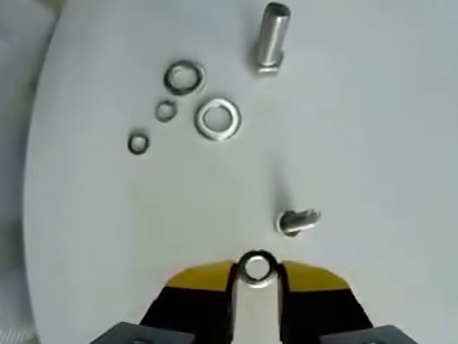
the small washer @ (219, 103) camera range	9 inches.
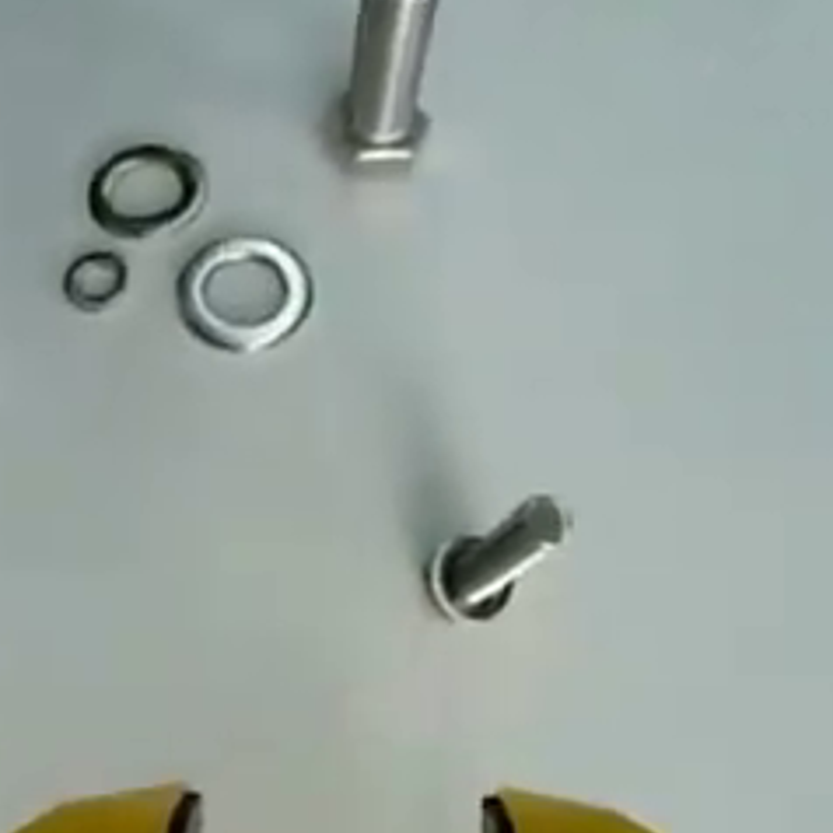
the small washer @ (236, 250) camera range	8 inches.
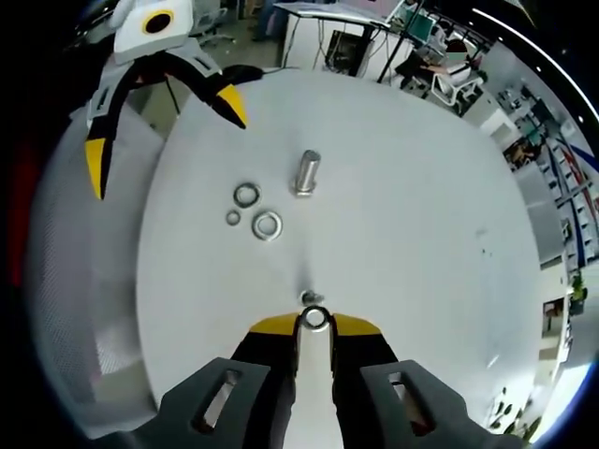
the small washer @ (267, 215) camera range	9 inches.
